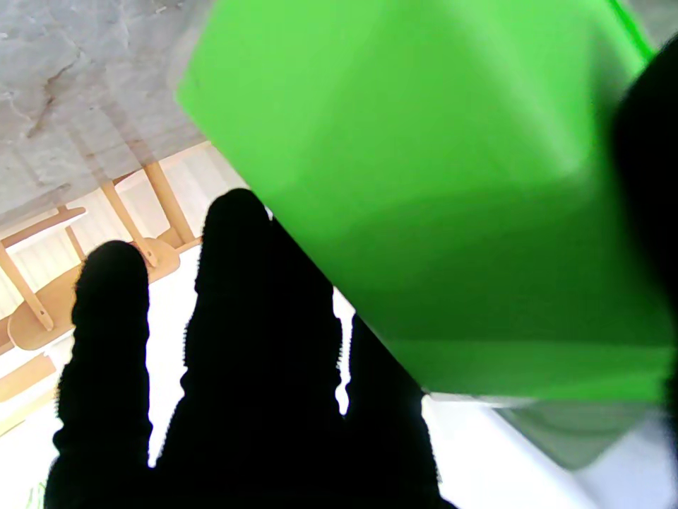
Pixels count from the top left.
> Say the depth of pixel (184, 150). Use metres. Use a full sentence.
Pixel (184, 150) lies at roughly 0.459 m from the camera.
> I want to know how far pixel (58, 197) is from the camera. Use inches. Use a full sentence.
Pixel (58, 197) sits 14.2 in from the camera.
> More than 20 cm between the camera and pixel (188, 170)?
yep
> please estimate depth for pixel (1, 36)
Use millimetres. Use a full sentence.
The range from the camera to pixel (1, 36) is 142 mm.
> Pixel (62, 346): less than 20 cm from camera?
nope
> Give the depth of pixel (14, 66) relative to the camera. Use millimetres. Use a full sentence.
The camera is separated from pixel (14, 66) by 162 mm.
